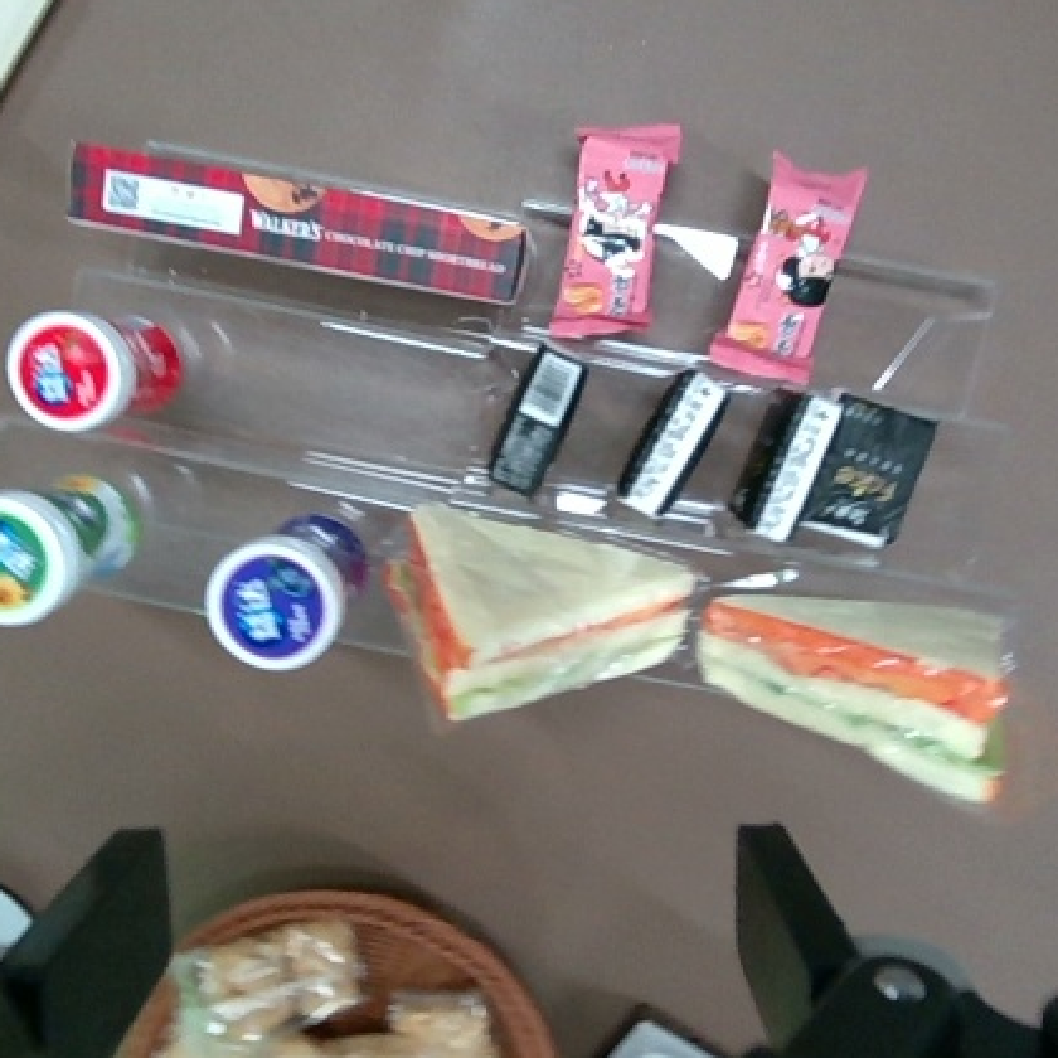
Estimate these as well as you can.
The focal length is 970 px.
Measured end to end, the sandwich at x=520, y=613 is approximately 13.2 cm.
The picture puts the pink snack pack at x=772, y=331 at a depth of 54.2 cm.
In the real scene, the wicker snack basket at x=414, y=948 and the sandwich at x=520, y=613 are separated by 36.4 cm, point to point.
